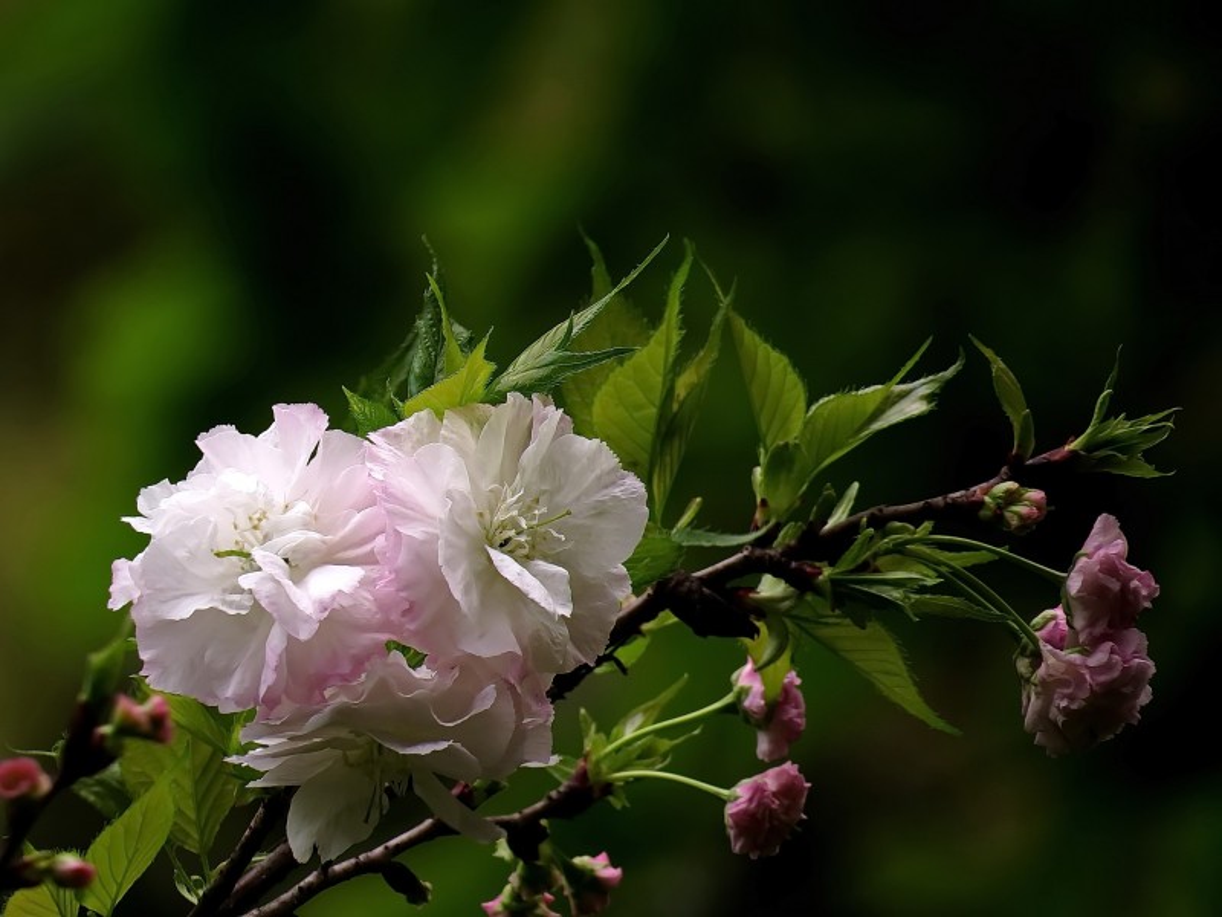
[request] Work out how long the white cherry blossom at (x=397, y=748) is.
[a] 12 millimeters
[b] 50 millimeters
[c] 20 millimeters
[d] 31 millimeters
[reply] b
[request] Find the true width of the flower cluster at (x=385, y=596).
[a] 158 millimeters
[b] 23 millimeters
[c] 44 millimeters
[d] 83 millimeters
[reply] d
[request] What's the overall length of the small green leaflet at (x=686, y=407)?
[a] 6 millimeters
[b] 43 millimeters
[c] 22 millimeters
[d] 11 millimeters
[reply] b
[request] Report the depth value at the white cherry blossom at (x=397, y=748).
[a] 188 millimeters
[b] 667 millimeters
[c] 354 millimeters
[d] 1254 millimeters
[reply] c
